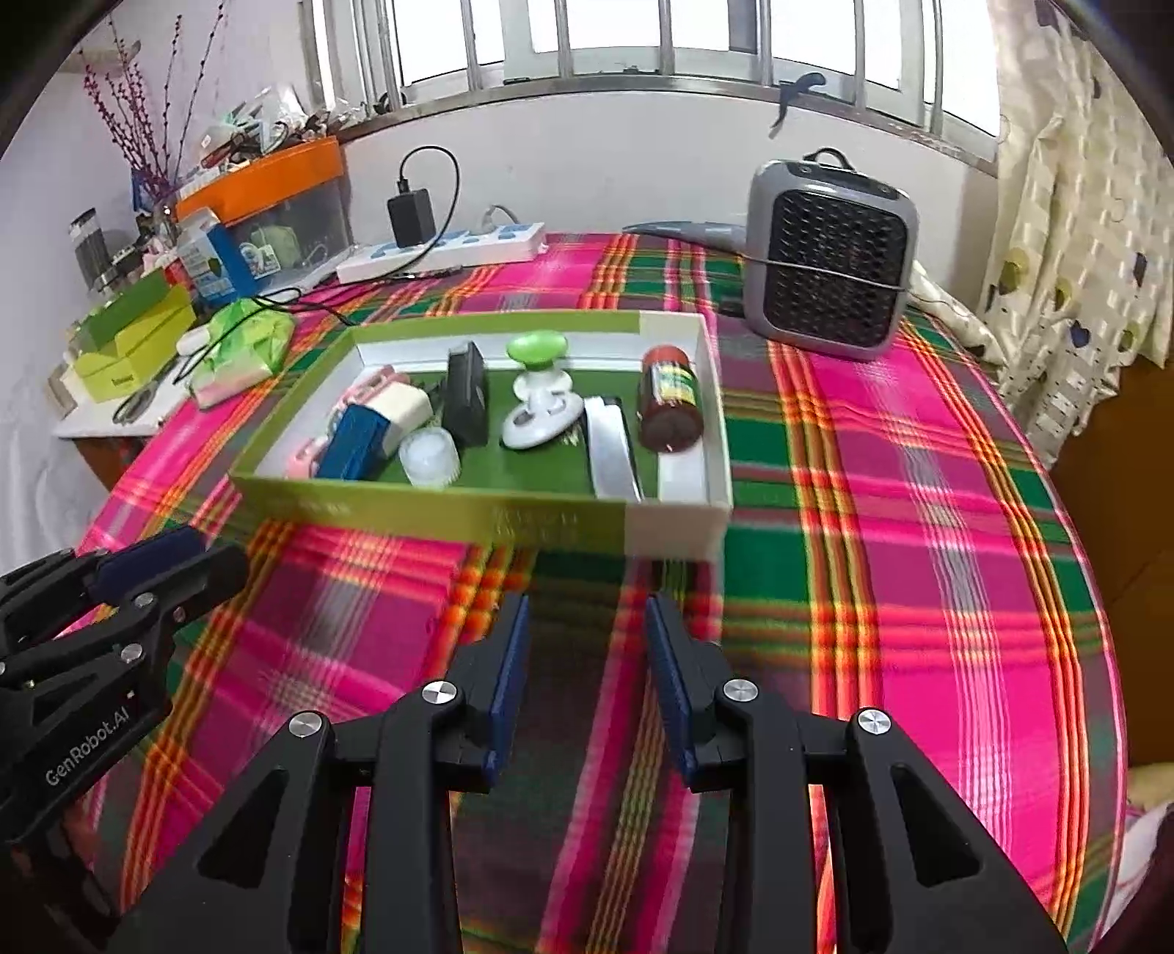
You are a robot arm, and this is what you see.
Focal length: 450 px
Which half of the photo, right or left, would you crop off to keep the grey heater?
=> Left
If someone blew on the grey heater from the side facing away from the middle of the photo, which way would it drift in the image, left or right?
=> Left
To move the view from the dark red jar over to the white plug, should the camera pan left or right?
=> Left
With a single light equally far from each, which of the grey heater or the dark red jar would shade a bigger patch of the surface behind it?
=> The grey heater
A scanner reads this picture one horizontal line at a time, beginning with the bottom line. Which of the grey heater or the white plug does it reach first?
=> The white plug
If the dark red jar were turned to face the white plug, would it be facing to the left or right in the photo?
=> Left
